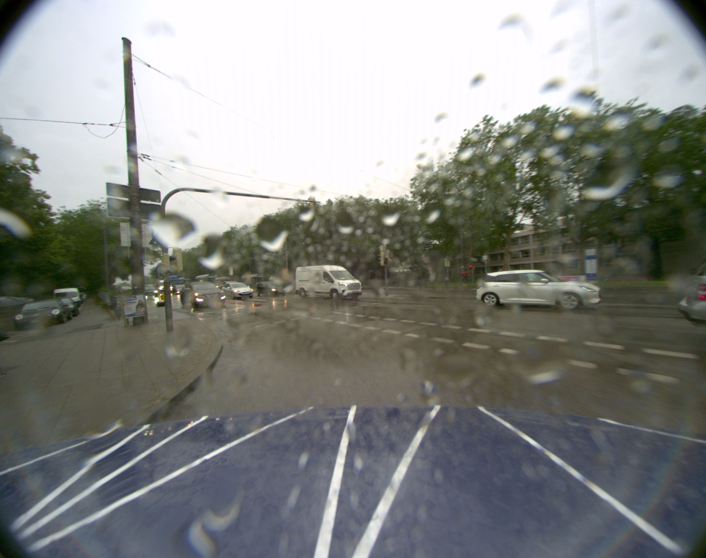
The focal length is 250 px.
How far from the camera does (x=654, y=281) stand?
14.7 feet

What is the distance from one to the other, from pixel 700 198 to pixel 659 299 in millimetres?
38253

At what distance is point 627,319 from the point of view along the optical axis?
4709mm

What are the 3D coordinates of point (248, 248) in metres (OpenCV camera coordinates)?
(-32.62, -10.40, 76.55)

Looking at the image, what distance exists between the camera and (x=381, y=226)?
63488 millimetres

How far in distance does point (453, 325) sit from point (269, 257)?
68156 millimetres

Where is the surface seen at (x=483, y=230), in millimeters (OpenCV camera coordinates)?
(19703, -7733, 37702)

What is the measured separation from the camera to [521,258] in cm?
5611

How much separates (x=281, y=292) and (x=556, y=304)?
20.2 m

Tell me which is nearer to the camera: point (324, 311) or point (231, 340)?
point (231, 340)

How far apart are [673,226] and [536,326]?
3863 centimetres

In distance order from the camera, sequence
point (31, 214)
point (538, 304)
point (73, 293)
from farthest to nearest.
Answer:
point (73, 293), point (31, 214), point (538, 304)

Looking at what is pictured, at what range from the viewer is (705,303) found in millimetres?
4010

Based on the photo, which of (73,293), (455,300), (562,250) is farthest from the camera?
(562,250)

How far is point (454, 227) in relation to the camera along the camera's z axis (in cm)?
3880

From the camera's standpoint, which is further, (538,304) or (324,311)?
(324,311)

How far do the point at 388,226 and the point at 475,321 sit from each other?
50.4 metres

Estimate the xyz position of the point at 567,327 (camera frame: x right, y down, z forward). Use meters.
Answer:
(7.35, 1.57, 8.56)

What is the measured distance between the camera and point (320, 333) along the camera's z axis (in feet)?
25.3

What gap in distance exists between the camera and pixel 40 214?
21.3 metres

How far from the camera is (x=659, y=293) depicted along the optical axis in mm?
4437

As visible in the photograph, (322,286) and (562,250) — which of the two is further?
(562,250)

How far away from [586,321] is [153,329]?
15.1 metres
